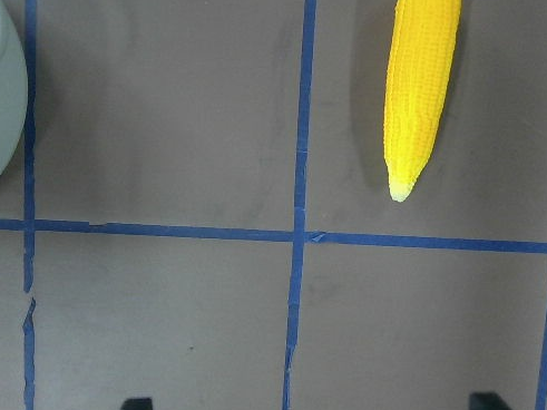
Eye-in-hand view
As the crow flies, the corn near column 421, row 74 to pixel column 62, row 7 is 12 in.
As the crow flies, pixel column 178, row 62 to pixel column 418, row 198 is 10 in.
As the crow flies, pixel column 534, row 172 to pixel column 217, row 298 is 12 in.
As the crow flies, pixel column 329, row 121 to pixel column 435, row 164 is 4 in.
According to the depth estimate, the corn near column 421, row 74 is 16 in from the camera.
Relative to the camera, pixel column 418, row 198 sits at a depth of 18 in.
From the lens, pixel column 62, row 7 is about 18 in away.
